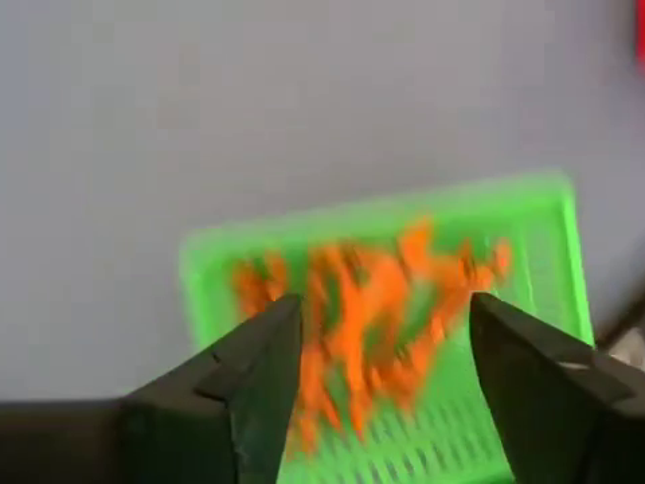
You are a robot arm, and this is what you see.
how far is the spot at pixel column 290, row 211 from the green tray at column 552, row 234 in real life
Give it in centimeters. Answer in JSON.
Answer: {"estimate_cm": 11.7}
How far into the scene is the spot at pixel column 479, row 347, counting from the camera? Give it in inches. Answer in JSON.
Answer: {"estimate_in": 4.1}
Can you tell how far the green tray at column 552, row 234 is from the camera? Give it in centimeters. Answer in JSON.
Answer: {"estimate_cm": 17.6}
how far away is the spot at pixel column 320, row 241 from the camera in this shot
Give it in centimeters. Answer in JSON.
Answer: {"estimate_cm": 16.8}
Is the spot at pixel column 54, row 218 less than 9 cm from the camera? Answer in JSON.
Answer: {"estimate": false}
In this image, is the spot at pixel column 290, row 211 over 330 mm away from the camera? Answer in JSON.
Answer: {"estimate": false}
